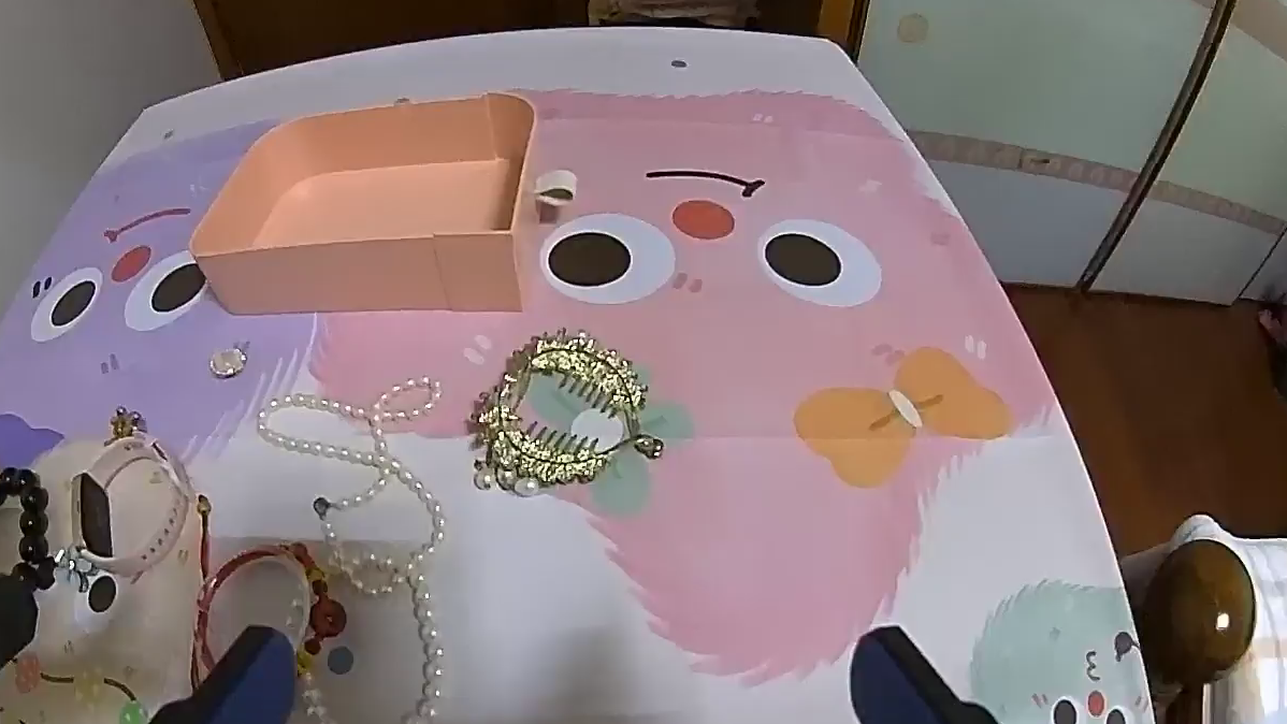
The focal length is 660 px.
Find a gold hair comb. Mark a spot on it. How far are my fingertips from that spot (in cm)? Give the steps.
Where the fingertips would meet: pixel (579, 620), depth ≈ 12.9 cm
Gold hair comb: pixel (528, 458), depth ≈ 25.8 cm
Forward = object depth - fingertip depth = 25.8 - 12.9 = 12.9 cm
Right of the fingertips ≈ -1.9 cm
Down from the fingertips ≈ -2.9 cm
Distance = √(forward² + right² + down²) = √(12.9² + (-1.9)² + (-2.9)²) = 13.4 cm
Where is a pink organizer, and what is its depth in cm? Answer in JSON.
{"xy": [402, 205], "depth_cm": 35.5}
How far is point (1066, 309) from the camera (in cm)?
118.3
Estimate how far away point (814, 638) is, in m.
0.216
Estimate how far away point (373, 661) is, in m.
0.219
